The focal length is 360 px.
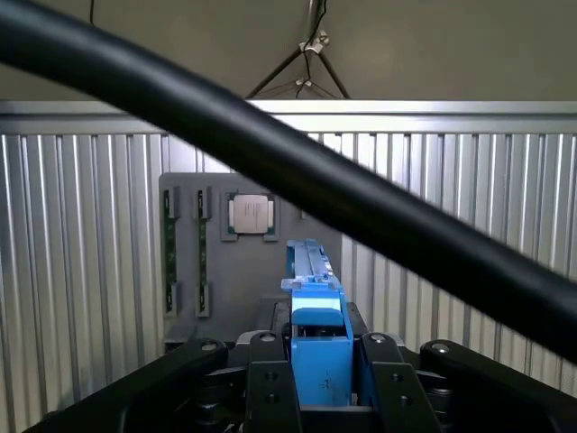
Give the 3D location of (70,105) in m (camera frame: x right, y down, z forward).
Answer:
(-0.247, -0.130, 0.399)

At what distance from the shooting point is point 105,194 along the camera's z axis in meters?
0.406

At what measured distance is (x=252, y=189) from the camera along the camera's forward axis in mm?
398

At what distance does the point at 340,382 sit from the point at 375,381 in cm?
3.0

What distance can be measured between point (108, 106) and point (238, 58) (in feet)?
3.029

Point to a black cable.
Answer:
[315,189]

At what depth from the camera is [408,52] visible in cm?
123.5

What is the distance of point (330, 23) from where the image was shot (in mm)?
1223

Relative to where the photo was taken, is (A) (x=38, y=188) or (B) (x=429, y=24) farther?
(B) (x=429, y=24)

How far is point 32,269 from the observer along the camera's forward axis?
41.3 cm

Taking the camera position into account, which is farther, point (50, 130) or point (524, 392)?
point (50, 130)

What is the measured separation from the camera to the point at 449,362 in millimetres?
99

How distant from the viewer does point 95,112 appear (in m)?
0.400

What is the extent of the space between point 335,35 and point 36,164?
1.104 meters

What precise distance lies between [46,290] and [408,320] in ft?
1.424

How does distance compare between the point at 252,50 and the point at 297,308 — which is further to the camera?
the point at 252,50

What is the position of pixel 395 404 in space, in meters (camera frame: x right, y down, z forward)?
(0.023, 0.040, 0.077)

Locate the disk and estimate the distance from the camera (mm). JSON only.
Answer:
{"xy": [318, 297], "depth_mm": 129}

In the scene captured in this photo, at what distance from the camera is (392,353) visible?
0.341 feet
